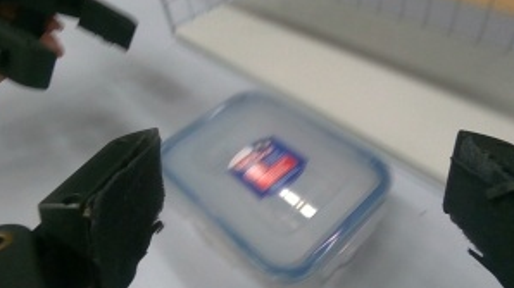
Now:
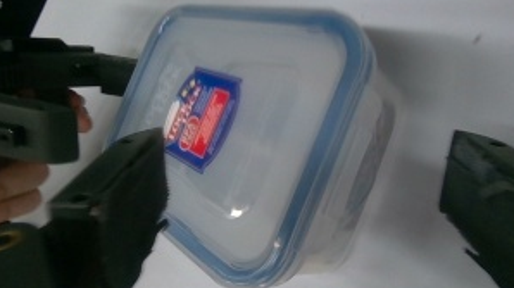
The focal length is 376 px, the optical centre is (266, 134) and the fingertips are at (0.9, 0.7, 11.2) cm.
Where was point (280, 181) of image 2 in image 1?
[320, 227]
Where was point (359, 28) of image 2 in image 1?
[392, 174]
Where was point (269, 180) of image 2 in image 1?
[312, 224]
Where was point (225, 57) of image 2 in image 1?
[296, 141]
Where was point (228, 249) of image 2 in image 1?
[268, 251]
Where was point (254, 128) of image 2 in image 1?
[309, 192]
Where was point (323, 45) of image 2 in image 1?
[365, 171]
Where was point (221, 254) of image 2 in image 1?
[260, 254]
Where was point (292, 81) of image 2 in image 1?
[341, 179]
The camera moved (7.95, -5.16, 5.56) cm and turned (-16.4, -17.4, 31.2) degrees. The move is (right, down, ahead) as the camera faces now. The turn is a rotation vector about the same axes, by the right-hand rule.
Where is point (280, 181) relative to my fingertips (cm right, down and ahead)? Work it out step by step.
In image 1: (320, 227)
Lens distortion: small
Without the rotation = (320, 227) rotated by (16.4, 17.4, -31.2) degrees = (455, 48)
Shift in x = 455 - 280 = 175 px
Pixels from centre = 455 - 266 = 189 px
Depth = (focal length * move right - pixels from centre * move ahead) / shift = (376 * 7.95 - 189 * 5.56) / 175 = (2989.2 - 1050.84) / 175 = 1938.36 / 175 = 11.1 cm
Right of the camera = (x - centre x) * depth / focal length = (280 - 266) * 11.1 / 376 = 0.4 cm
Down from the camera = (y - centre y) * depth / focal length = (181 - 134) * 11.1 / 376 = 1.4 cm
From the fingertips = (right, down, depth) - fingertips = (0.4, 1.4, 11.1) - (0.9, 0.7, 11.2) = (-0.5, 0.7, -0.1) cm
Is that point where the fingertips would close? yes
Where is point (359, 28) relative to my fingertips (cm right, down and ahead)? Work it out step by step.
In image 1: (392, 174)
Lens distortion: small
Without the rotation = (392, 174) rotated by (16.4, 17.4, -31.2) degrees = (513, -55)
Shift in x = 513 - 359 = 154 px
Pixels from centre = 513 - 266 = 247 px
Depth = (focal length * move right - pixels from centre * move ahead) / shift = (376 * 7.95 - 247 * 5.56) / 154 = (2989.2 - 1373.32) / 154 = 1615.88 / 154 = 10.5 cm
Right of the camera = (x - centre x) * depth / focal length = (359 - 266) * 10.5 / 376 = 2.6 cm
Down from the camera = (y - centre y) * depth / focal length = (28 - 134) * 10.5 / 376 = -3.0 cm
From the fingertips = (right, down, depth) - fingertips = (2.6, -3.0, 10.5) - (0.9, 0.7, 11.2) = (1.7, -3.7, -0.7) cm
Is that point where the fingertips would close? no
